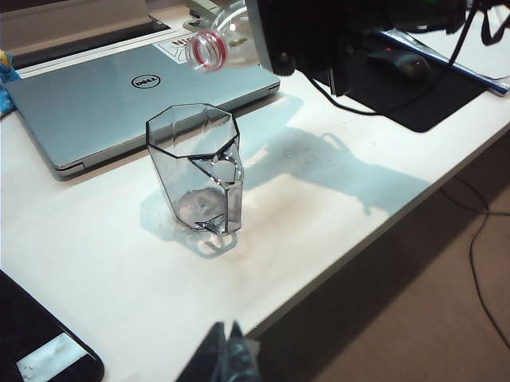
Relative to where the gripper currently aims, the black phone at (40, 350) lies 15.4 cm left and 15.1 cm down.
The axial distance from the jaws to the black phone at (40, 350) is 10.9 cm.
Compared with the jaws, the silver laptop at (85, 111) is off to the left.
Moving straight along its axis, the tool tip reaches the level of the silver laptop at (85, 111) after 38.5 cm.
